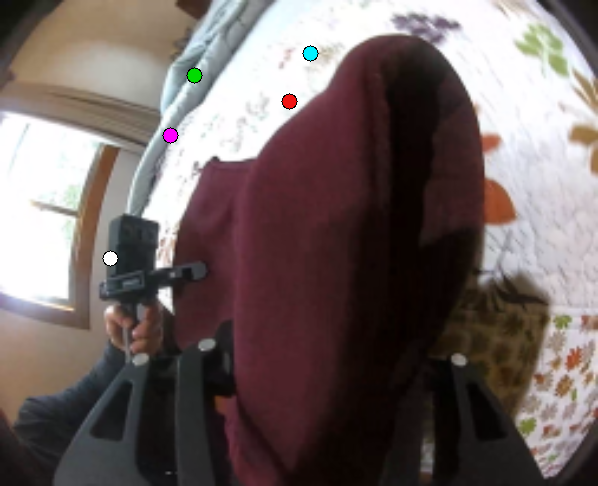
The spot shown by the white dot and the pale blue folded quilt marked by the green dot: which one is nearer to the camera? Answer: the spot shown by the white dot
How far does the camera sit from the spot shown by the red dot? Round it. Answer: 31 centimeters
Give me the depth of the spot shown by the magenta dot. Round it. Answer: 80 centimeters
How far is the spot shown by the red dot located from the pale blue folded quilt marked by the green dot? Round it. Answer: 80 centimeters
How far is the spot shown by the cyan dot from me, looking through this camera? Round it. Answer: 30 centimeters
